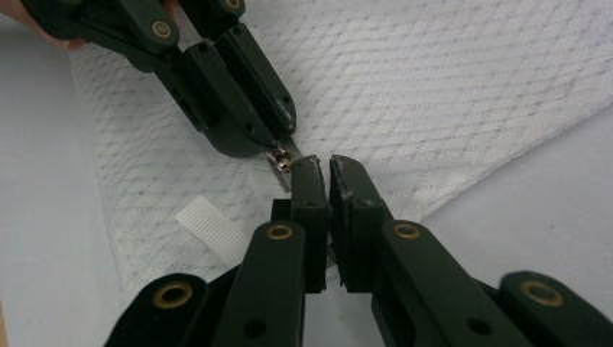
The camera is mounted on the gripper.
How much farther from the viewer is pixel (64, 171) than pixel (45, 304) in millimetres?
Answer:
Around 24mm
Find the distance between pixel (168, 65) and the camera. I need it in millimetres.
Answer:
Around 93mm
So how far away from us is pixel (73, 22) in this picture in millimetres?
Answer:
Around 83mm
